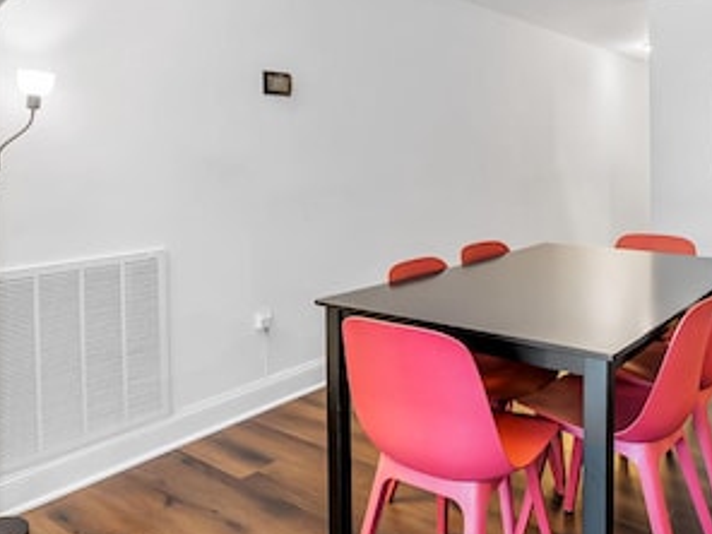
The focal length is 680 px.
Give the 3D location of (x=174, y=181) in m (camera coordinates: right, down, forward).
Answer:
(-0.77, -0.38, 3.01)

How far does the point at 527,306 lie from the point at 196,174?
1735 millimetres

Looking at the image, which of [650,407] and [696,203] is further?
[696,203]

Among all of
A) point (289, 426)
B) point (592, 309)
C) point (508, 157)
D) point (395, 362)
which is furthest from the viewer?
point (508, 157)

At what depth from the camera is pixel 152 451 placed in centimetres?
302

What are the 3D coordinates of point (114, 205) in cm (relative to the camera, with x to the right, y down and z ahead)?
(-95, -26, 281)

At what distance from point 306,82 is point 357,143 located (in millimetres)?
498

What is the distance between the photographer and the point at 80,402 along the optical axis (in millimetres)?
2766

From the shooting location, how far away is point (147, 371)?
2.97 metres

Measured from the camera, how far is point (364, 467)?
9.17 feet

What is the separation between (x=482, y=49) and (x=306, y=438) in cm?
313

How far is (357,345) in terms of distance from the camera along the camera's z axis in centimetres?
170

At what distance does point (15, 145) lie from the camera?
2.51m

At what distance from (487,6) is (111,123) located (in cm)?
308

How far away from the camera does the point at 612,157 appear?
672 cm

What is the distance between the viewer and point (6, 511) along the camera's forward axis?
8.49 ft

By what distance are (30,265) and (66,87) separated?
0.67 m

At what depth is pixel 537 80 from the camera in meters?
5.50

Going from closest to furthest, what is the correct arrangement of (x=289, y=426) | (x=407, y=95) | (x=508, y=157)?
(x=289, y=426) < (x=407, y=95) < (x=508, y=157)

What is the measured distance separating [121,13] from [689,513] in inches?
110

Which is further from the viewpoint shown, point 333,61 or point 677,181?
point 677,181

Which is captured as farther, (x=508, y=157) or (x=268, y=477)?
(x=508, y=157)

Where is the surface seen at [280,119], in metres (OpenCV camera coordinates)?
(-0.37, -0.75, 3.43)
